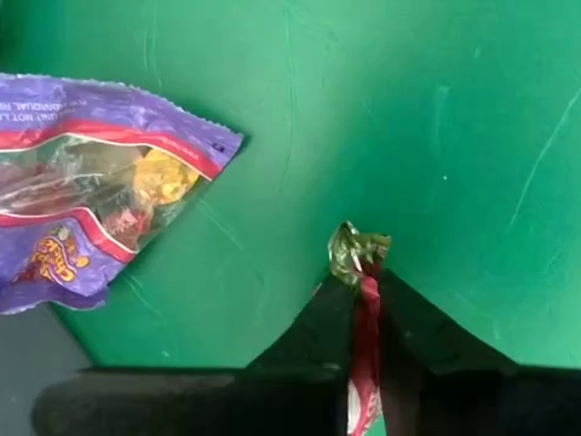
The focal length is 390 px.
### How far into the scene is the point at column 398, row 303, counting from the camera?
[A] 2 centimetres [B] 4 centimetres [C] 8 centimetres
[C]

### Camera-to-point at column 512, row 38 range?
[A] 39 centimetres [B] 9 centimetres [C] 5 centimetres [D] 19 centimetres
[B]

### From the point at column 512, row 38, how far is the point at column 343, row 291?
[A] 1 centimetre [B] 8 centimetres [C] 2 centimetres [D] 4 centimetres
[B]

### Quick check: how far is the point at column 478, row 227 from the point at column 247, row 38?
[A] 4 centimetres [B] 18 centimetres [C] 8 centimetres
[C]

